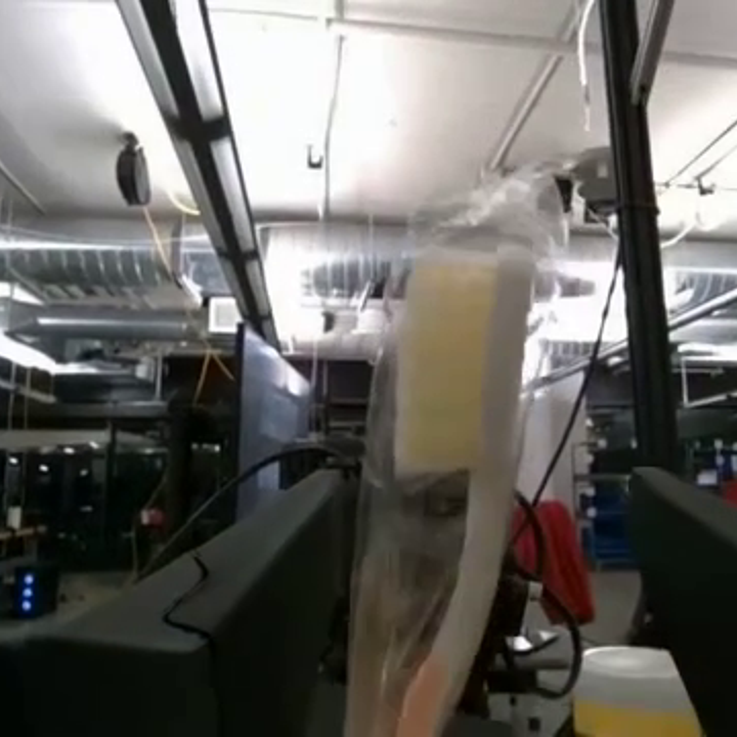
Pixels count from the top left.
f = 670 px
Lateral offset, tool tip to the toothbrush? Estimate: 4 mm to the left.
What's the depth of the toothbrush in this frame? The camera is 90 mm from the toothbrush.
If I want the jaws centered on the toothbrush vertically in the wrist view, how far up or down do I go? 31 mm up in the wrist view.
